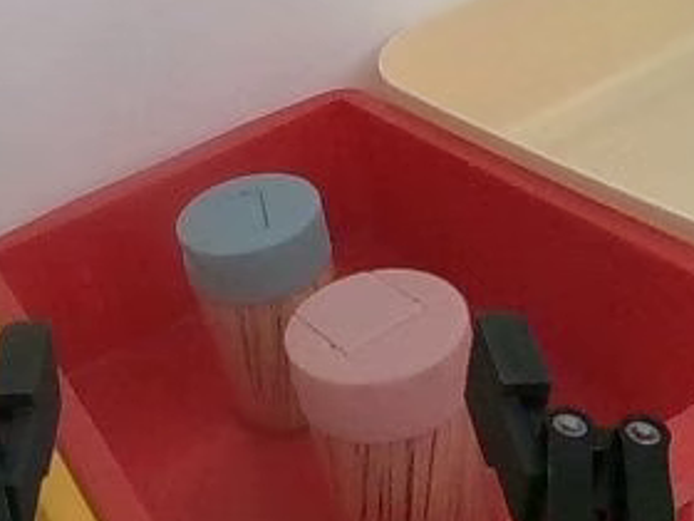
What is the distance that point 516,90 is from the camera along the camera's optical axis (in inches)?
19.31

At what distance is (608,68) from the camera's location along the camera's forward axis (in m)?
0.516

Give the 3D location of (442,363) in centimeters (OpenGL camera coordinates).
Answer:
(2.3, -2.6, -24.7)

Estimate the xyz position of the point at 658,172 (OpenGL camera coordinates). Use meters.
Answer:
(0.138, 0.040, -0.453)

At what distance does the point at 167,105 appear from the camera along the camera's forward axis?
1.329ft

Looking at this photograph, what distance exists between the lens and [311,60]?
1.423ft

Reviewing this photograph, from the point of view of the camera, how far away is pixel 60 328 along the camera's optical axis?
15.48 inches

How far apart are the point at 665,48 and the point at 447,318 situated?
1.095ft

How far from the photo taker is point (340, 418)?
253 mm

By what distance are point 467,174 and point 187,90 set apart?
12.8cm

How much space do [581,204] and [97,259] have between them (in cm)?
18.9

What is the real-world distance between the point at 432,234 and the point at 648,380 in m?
0.111

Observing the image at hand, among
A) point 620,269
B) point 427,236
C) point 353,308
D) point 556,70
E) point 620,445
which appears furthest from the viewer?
point 556,70

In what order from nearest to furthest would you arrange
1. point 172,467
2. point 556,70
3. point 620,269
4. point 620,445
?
point 620,445 → point 620,269 → point 172,467 → point 556,70

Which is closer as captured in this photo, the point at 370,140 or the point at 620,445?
the point at 620,445

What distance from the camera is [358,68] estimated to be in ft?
1.474

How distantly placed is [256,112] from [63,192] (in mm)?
92

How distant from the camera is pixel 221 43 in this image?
40.8cm

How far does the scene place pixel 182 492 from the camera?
0.337 m

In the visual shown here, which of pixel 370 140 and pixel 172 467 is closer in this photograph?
pixel 172 467

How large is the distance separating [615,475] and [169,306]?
0.958 feet

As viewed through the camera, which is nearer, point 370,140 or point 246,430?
point 246,430

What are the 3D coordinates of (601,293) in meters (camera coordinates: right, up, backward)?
(0.079, -0.010, -0.316)
